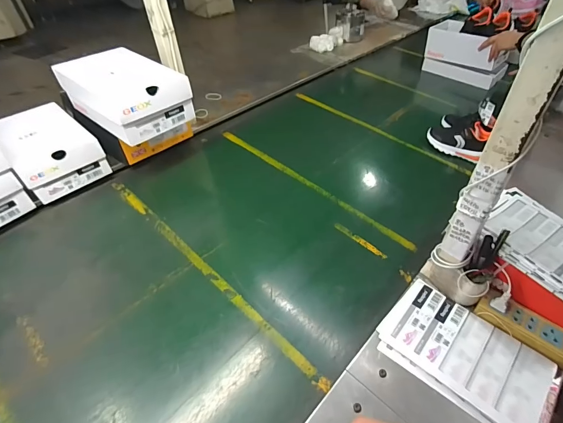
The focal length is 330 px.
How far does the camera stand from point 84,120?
2.837 ft

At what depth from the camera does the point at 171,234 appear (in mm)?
768

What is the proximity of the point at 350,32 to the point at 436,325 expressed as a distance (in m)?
1.429

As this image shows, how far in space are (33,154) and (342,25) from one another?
1313 millimetres

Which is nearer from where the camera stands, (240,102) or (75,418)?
(75,418)

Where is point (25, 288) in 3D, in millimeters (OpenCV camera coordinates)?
(-485, 147, 690)

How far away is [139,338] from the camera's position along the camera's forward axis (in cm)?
59.8

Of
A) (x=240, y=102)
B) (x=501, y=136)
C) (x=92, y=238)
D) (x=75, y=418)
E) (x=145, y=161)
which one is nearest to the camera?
(x=501, y=136)

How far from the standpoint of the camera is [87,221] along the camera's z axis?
31.70 inches

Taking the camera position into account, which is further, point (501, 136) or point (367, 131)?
point (367, 131)

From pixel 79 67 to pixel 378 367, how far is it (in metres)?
0.929

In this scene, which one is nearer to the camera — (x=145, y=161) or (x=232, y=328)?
(x=232, y=328)

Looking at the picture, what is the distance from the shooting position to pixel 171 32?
2.861 feet

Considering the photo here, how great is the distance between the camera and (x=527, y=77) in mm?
335

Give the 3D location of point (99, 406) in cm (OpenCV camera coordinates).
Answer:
(-27.0, 29.4, 53.0)

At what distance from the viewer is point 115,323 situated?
2.052 ft

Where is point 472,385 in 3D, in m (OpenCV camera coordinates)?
(0.288, 0.261, 0.466)

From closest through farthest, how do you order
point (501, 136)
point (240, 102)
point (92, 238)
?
point (501, 136) → point (92, 238) → point (240, 102)

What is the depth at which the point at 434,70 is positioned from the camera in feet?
4.433

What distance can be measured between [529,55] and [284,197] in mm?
601

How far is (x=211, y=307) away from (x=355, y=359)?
10.91 inches

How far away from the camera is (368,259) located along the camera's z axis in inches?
27.46

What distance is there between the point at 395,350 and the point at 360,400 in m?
0.096
